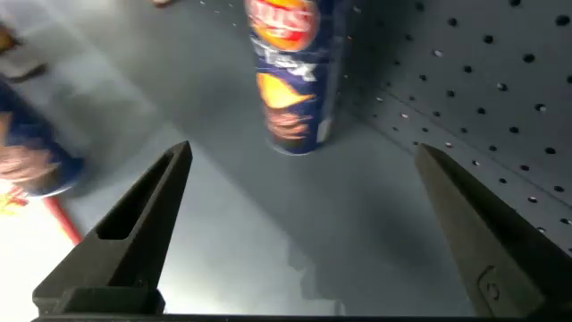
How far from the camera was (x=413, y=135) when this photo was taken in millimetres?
292

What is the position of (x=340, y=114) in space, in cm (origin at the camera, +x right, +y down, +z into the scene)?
(6.6, -5.3, 33.9)

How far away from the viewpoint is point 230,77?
14.69 inches

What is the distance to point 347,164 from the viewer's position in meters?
0.314

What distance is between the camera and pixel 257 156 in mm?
323

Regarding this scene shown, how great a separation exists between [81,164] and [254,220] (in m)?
0.178

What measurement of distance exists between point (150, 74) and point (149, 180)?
12.97 inches

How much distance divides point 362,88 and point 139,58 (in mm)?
296

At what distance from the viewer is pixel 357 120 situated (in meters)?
0.334

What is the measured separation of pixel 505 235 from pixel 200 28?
0.434m

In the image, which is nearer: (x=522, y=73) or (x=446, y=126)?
(x=522, y=73)

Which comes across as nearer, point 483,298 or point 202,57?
point 483,298

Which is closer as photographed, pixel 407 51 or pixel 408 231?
pixel 407 51

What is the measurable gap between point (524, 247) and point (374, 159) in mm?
244

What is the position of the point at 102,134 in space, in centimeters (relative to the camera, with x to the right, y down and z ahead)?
(-21.2, -3.0, 33.9)

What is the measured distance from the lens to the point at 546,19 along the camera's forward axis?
0.519 ft

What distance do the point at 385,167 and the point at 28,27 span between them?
0.537 meters

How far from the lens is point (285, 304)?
0.258 metres

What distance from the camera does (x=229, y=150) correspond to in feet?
1.070

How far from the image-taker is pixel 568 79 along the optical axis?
17.2cm

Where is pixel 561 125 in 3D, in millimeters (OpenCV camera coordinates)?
(184, -23, 192)

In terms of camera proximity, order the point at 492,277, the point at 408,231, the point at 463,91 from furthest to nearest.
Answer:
the point at 408,231
the point at 463,91
the point at 492,277

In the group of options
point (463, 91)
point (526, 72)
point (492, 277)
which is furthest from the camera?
point (463, 91)
